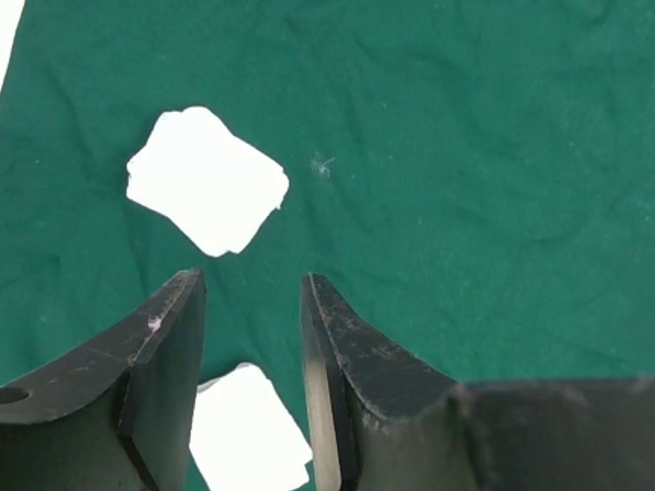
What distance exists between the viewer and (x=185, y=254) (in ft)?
0.962

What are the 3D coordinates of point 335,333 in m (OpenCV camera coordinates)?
(0.001, 0.015, 0.101)

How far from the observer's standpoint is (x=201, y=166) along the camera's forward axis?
0.927 ft

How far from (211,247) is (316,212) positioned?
0.058 metres

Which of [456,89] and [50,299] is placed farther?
[456,89]

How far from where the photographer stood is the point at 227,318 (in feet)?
1.008

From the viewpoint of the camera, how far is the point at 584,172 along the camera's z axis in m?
0.357

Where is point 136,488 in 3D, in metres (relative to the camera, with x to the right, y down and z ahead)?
(-0.025, 0.032, 0.076)

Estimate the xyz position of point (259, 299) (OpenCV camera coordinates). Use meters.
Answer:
(-0.036, 0.028, 0.311)

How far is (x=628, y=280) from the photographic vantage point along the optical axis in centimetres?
38.4

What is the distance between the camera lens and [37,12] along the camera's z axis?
24.8cm

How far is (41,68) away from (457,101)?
8.28 inches

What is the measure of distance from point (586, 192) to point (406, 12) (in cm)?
15.3

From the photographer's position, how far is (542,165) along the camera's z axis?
13.66 inches

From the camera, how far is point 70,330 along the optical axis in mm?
283

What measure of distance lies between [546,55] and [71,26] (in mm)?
249

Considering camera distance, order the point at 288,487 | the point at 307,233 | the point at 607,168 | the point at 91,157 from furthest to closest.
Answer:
the point at 607,168
the point at 288,487
the point at 307,233
the point at 91,157

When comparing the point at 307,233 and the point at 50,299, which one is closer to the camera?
the point at 50,299

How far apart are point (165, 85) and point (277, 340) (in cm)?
14.4

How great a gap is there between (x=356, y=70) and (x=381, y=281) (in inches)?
4.50

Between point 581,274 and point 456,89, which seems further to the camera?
point 581,274

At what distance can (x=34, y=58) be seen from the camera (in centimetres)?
25.2

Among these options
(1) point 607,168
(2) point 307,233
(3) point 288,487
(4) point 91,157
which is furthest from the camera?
(1) point 607,168
